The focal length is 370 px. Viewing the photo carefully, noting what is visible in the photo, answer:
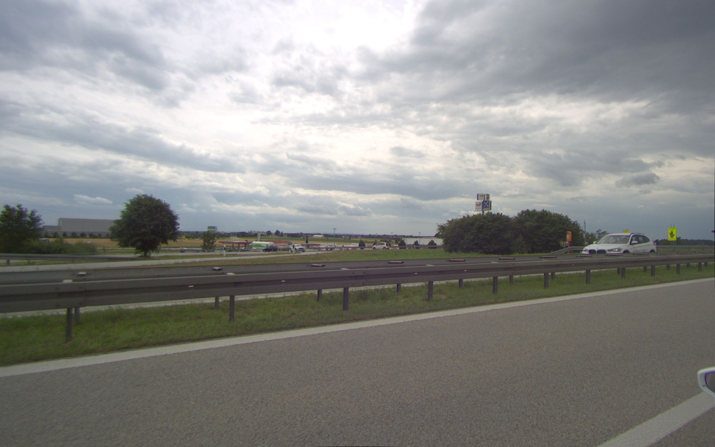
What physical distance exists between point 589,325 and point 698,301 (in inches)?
162

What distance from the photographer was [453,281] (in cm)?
984

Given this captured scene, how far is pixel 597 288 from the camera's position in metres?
9.26

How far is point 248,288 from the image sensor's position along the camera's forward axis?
545cm

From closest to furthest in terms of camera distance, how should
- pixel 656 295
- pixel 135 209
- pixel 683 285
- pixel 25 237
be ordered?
pixel 656 295
pixel 683 285
pixel 135 209
pixel 25 237

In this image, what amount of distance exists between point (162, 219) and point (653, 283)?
4671 centimetres

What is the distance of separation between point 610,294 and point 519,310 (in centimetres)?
339

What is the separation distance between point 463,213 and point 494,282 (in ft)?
147

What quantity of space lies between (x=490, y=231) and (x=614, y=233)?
119 feet

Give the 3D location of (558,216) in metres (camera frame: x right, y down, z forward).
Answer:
(26.38, -1.20, 48.81)

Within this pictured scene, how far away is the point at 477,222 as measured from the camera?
159ft

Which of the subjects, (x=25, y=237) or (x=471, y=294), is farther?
(x=25, y=237)

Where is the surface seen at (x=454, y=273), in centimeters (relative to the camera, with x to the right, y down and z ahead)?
(196, 94, 761)

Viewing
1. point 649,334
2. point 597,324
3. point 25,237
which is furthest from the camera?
point 25,237

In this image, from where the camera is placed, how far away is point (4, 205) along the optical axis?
5280 centimetres

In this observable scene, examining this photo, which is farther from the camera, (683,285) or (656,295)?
(683,285)

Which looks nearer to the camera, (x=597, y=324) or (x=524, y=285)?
(x=597, y=324)

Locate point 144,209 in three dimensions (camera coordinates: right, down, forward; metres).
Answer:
(-25.28, -1.90, 43.00)

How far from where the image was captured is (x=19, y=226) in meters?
52.3

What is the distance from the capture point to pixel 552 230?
155 ft

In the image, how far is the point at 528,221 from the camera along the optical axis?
46298 mm

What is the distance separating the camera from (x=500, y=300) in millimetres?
7411

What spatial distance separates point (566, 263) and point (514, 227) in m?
41.6
